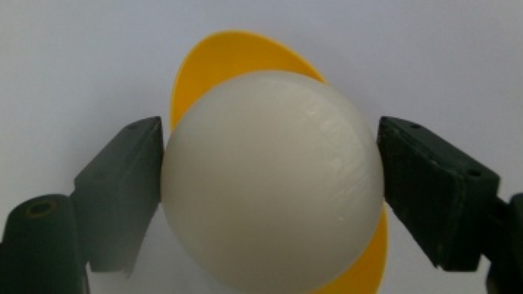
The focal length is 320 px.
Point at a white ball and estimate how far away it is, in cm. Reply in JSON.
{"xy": [273, 169], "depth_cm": 8.0}
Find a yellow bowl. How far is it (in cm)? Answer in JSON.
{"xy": [234, 53], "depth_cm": 15.1}
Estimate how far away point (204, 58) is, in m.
0.15
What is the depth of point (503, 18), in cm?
19.2
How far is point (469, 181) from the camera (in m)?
0.06
